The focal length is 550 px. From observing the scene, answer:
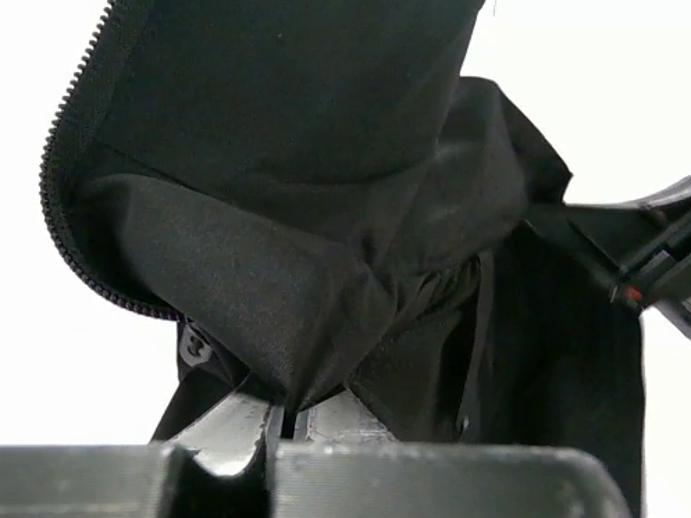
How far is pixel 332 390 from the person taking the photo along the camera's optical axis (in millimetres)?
105

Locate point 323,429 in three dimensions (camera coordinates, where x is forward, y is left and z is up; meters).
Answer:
(0.085, 0.004, -0.027)

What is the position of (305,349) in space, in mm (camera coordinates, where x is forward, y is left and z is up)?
(118, 9, -20)

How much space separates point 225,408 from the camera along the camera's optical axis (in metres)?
0.094

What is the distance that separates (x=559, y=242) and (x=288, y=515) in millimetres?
386

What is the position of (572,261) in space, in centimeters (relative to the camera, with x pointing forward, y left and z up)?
(38.1, -15.6, -0.2)

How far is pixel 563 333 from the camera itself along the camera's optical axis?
0.366 metres

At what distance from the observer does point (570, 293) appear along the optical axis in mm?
375

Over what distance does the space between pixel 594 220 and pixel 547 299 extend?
0.206 ft

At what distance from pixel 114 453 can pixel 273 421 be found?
58 mm

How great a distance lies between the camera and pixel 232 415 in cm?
9.0

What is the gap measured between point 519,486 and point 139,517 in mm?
23

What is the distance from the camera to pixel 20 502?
3.0 cm

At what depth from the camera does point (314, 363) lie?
0.122m

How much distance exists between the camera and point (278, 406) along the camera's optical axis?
0.096 meters

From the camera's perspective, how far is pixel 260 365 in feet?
0.378

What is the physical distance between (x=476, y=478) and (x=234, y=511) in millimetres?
25
